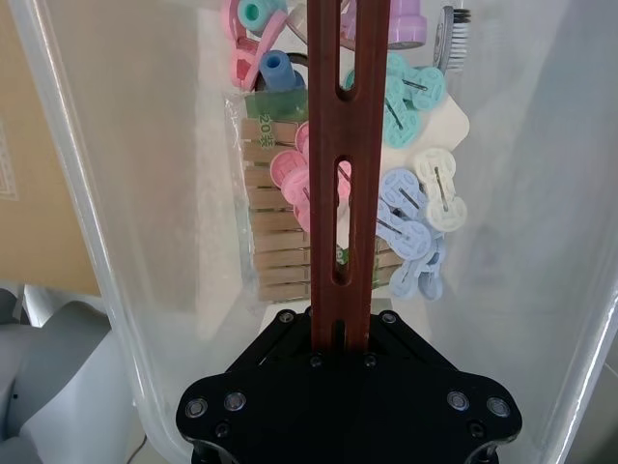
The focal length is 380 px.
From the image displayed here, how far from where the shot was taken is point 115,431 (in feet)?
2.080

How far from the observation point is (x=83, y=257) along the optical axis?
492mm

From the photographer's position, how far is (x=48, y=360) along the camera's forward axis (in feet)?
1.661

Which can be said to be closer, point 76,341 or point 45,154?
point 45,154

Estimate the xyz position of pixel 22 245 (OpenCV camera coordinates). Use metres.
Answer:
(-0.371, 0.016, 0.490)

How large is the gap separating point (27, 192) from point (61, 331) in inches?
8.10

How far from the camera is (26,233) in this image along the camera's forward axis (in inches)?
18.89

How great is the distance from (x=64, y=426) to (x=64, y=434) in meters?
0.014

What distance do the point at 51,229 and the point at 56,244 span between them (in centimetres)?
2.2

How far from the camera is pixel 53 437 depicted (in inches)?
20.01

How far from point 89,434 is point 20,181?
37.8cm

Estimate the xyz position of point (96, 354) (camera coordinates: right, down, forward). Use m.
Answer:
(-0.300, 0.173, 0.535)

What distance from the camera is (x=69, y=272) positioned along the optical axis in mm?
507

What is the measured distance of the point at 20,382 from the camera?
48.7 centimetres

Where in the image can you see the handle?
(341, 145)

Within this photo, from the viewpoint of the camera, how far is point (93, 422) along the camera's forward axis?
0.561 m

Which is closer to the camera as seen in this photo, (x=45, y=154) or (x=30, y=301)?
(x=45, y=154)
